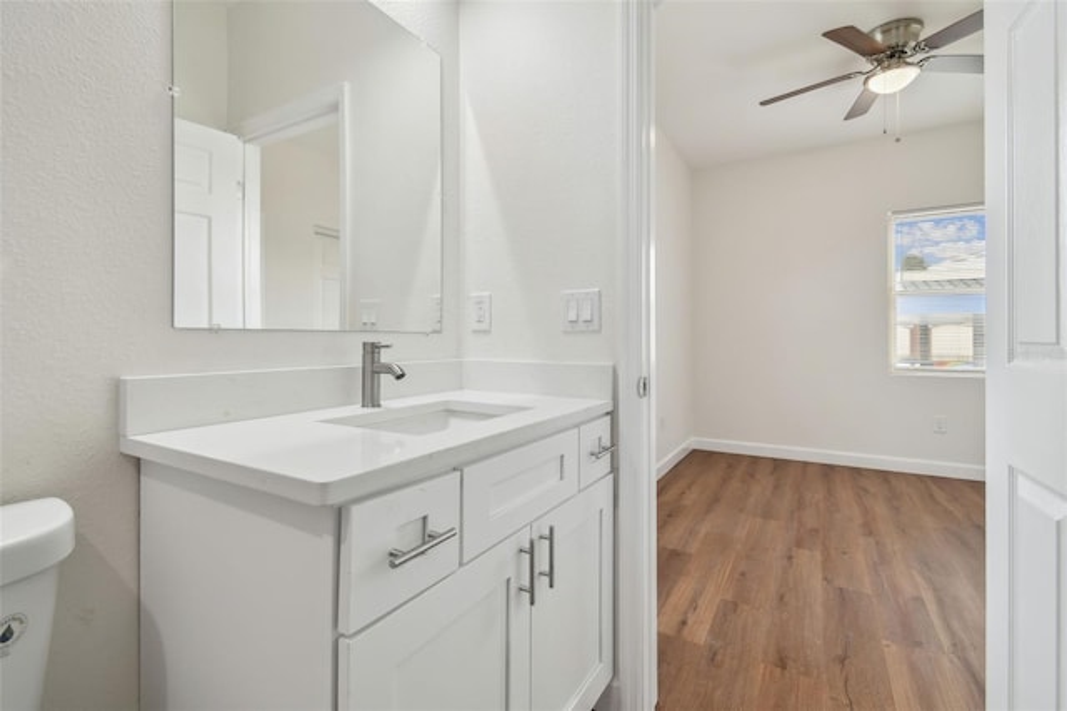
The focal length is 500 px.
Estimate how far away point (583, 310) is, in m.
1.41
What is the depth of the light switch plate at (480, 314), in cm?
161.0
